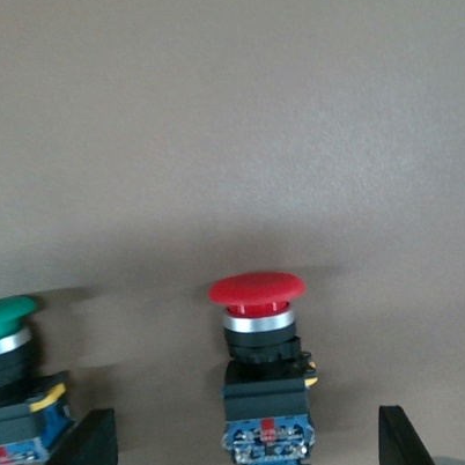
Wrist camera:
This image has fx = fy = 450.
How long is a straight line from the fingertips to the red button located at (255, 294)? Answer in cm. No need to be exact. Answer: Distance is 5 cm.
